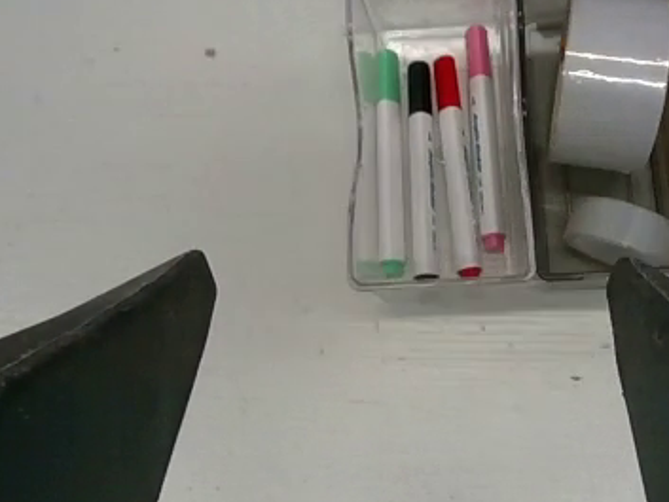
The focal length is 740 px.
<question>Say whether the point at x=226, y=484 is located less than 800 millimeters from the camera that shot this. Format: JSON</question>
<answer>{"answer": true}</answer>
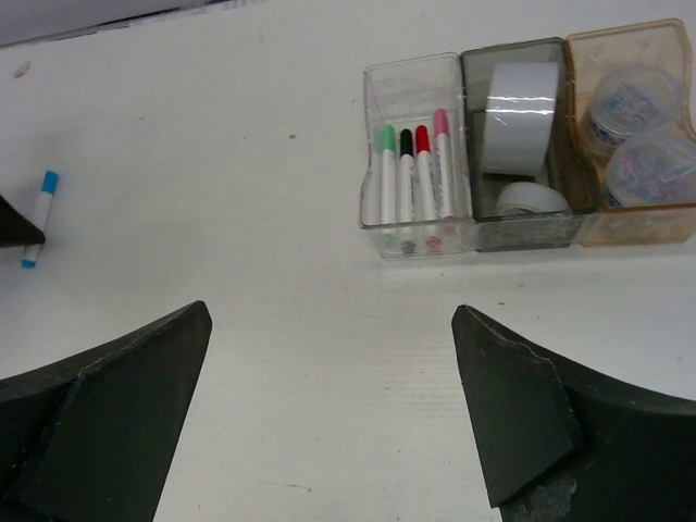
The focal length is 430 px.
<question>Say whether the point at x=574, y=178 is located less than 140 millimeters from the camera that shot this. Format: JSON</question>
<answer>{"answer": false}</answer>
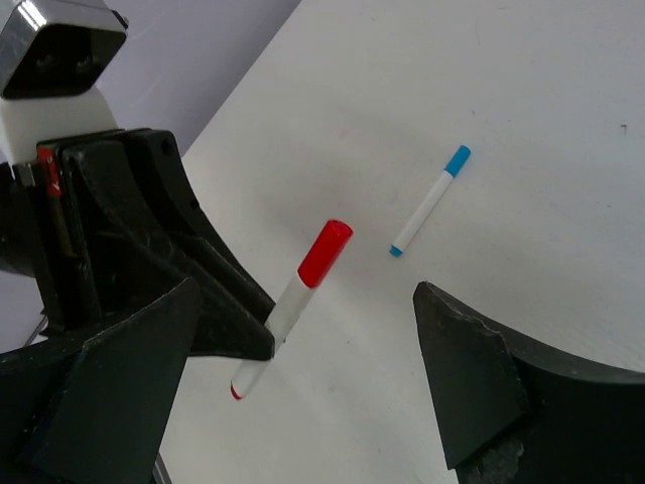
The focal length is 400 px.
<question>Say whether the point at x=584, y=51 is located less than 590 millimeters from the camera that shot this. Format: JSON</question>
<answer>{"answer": true}</answer>
